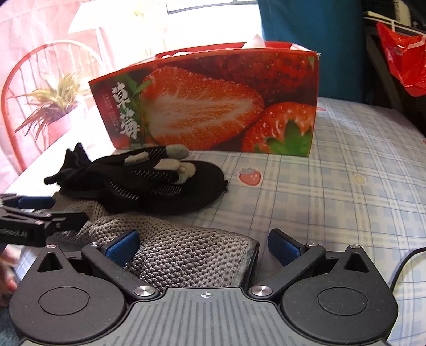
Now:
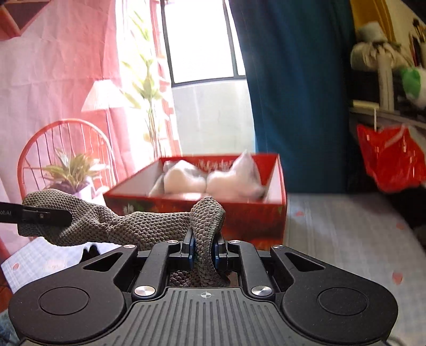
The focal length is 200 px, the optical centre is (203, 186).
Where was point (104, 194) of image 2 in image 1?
[90, 82]
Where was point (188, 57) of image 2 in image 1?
out of view
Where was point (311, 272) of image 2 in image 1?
on the gripper
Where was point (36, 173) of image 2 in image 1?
[21, 101]
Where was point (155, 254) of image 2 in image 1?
on the gripper
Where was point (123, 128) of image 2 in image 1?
[116, 45]
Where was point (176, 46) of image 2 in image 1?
out of view
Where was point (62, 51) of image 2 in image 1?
out of view
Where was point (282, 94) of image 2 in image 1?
out of view
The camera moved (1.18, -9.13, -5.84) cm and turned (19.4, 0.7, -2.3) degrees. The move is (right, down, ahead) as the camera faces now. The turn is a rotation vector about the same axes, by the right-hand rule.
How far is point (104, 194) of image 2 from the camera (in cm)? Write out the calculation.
Same point in image 1: (90, 82)
Lens distortion: too large to triangulate
Depth by eye ≈ 32.6 cm
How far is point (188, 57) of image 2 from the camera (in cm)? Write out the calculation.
Same point in image 1: out of view, so can't triangulate
Depth by eye ≈ 187.5 cm
